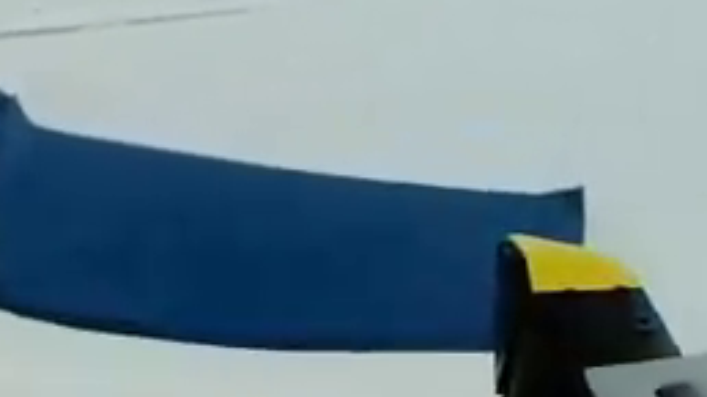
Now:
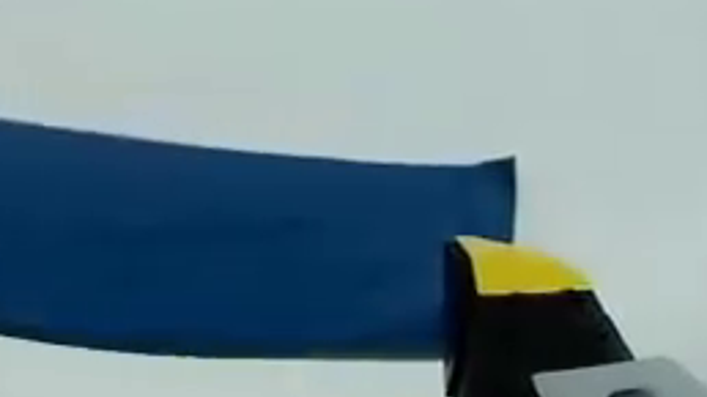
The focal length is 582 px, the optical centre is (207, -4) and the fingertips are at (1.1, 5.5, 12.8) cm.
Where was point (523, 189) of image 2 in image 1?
[591, 216]
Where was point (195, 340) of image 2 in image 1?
[292, 337]
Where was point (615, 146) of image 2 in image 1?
[663, 178]
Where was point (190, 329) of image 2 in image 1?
[285, 329]
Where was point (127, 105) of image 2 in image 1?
[227, 131]
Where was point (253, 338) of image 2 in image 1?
[345, 335]
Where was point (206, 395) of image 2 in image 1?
[299, 384]
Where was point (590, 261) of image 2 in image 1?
[639, 262]
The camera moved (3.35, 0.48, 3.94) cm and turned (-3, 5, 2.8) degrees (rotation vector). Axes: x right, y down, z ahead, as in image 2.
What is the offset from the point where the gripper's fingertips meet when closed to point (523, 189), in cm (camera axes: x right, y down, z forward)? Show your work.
Same point in image 1: (591, 216)
Lens distortion: too large to triangulate
Depth ≈ 20.3 cm
Right of the camera ≈ 12.9 cm
Down from the camera ≈ 7.9 cm
Offset = (right, down, depth) - fingertips = (12.9, 7.9, 20.3) - (1.1, 5.5, 12.8) = (11.8, 2.4, 7.5) cm
Would closing now pinch that exact spot? no
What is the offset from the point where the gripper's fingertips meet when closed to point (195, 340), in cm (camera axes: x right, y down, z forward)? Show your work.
Same point in image 1: (292, 337)
Lens distortion: too large to triangulate
Depth ≈ 18.8 cm
Right of the camera ≈ -0.4 cm
Down from the camera ≈ 12.8 cm
Offset = (right, down, depth) - fingertips = (-0.4, 12.8, 18.8) - (1.1, 5.5, 12.8) = (-1.5, 7.3, 6.0) cm
Would closing now pinch that exact spot? no
